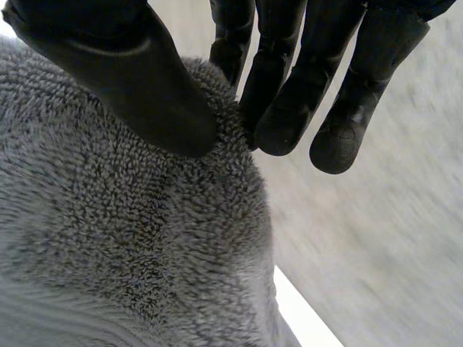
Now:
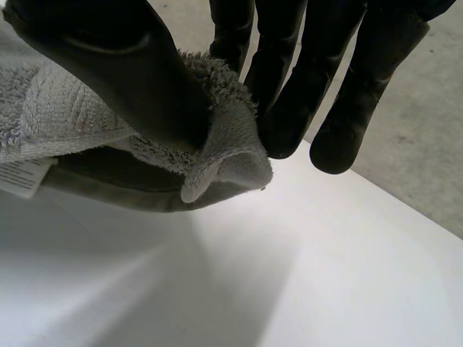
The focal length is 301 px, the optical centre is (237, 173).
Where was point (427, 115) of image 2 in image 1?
[396, 271]
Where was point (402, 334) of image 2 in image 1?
out of view
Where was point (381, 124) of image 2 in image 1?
[348, 264]
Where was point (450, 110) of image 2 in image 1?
[419, 274]
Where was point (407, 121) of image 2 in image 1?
[375, 270]
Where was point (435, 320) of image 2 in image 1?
out of view
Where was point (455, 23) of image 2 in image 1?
[440, 192]
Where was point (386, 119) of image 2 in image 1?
[354, 261]
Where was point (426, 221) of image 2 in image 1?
out of view
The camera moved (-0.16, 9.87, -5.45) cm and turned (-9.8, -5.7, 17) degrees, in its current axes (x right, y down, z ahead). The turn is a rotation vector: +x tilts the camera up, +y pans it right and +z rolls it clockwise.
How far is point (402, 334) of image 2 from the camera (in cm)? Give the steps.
In image 1: out of view, so can't triangulate
Estimated depth ≈ 25.4 cm
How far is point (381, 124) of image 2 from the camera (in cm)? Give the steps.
In image 1: (348, 264)
Lens distortion: small
Without the rotation = (348, 264) rotated by (9.8, 5.7, -17) degrees = (394, 173)
Parallax in y = 173 - 124 = 49 px
Pixels from centre = 173 - 173 = 0 px
Depth = (focal length * move down - pixels from centre * move ahead) / parallax = (301 * 9.87 - 0 * (-5.45)) / 49 = (2970.87 - 0) / 49 = 2970.87 / 49 = 60.6 cm
